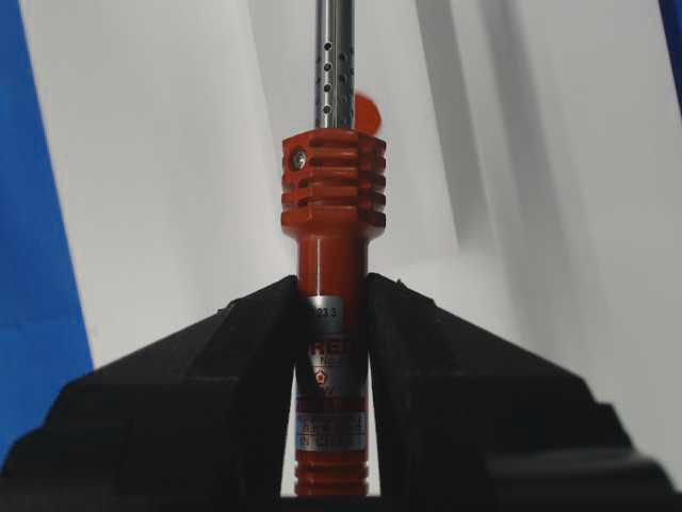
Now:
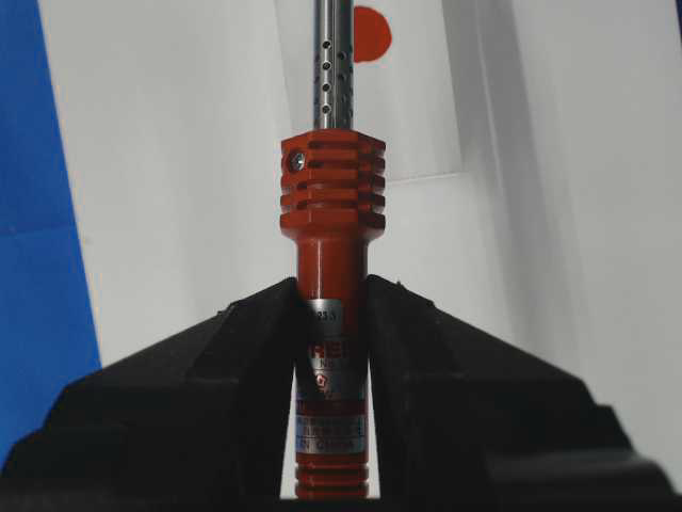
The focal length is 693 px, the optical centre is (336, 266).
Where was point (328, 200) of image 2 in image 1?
moved
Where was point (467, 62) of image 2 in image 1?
[463, 139]
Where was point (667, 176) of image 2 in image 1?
[675, 246]
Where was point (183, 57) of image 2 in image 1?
[182, 145]
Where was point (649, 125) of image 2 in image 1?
[654, 194]
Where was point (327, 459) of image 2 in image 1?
moved
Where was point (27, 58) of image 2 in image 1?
[33, 151]
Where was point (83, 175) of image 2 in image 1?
[89, 264]
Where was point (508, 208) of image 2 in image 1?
[512, 284]
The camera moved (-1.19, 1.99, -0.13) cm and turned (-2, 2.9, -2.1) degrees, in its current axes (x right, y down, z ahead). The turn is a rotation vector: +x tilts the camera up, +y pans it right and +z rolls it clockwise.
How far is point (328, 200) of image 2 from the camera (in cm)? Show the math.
In image 1: it moved, so can't triangulate
Estimated depth ≈ 15.2 cm
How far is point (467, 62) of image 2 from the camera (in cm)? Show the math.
In image 1: (463, 139)
Lens distortion: small
Corrected for the turn = (463, 139) rotated by (2, -2.9, 2.1) degrees = (433, 119)
Parallax in y = 119 − 62 = 57 px
Pixels from centre = 119 − 266 = -147 px
Depth = (focal length × move down − pixels from centre × move ahead) ÷ parallax = (693 × 1.99 − (-147) × (-0.13)) ÷ 57 = (1379.07 − 19.11) ÷ 57 = 1359.96 ÷ 57 = 23.9 cm
